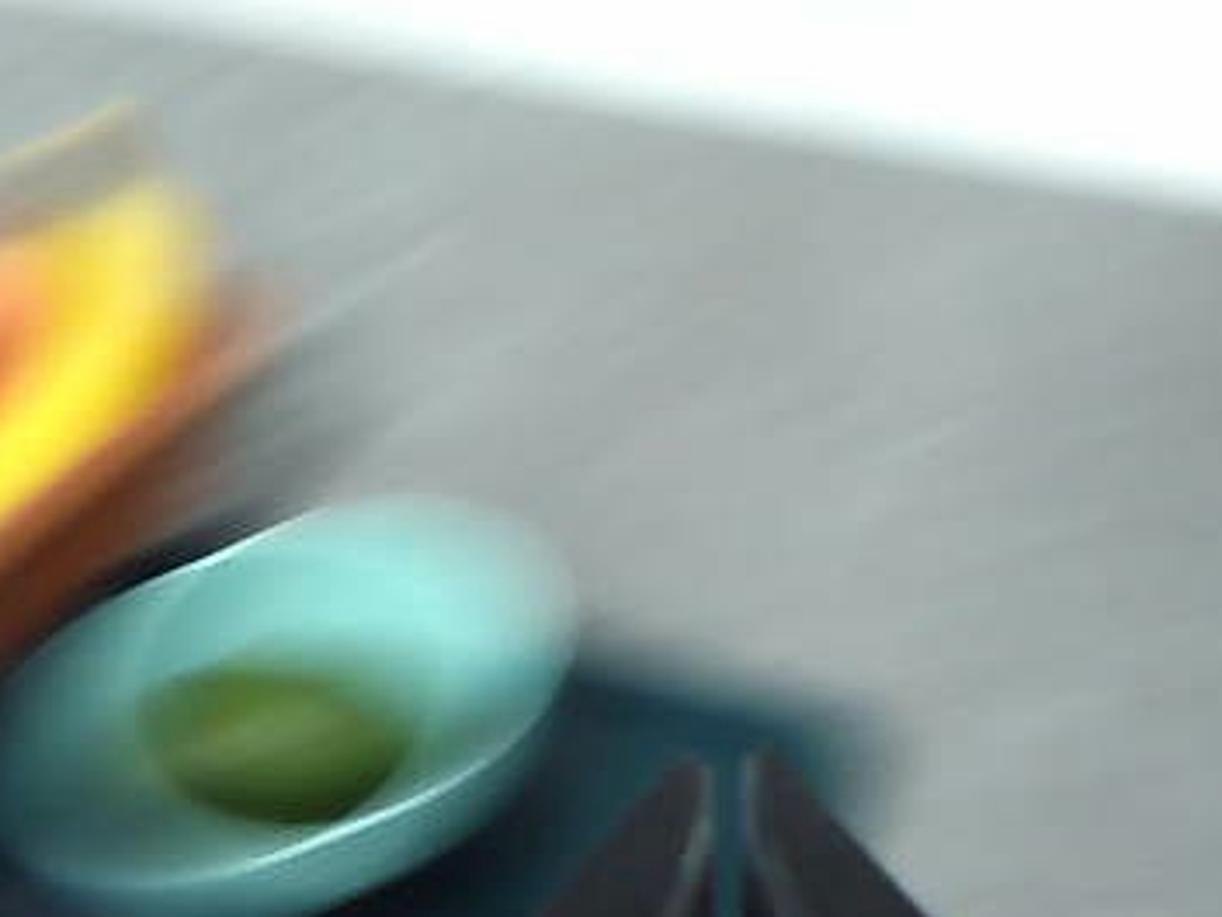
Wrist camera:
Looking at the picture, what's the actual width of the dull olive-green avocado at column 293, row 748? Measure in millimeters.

Roughly 70 mm.

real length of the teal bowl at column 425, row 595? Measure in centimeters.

Maybe 18.0 cm.

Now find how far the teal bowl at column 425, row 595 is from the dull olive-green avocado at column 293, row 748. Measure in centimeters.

Looks like 5.8 cm.

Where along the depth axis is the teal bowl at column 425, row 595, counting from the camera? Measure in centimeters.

I'd say 46.5 cm.

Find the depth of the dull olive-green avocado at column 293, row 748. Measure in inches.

17.2 in.

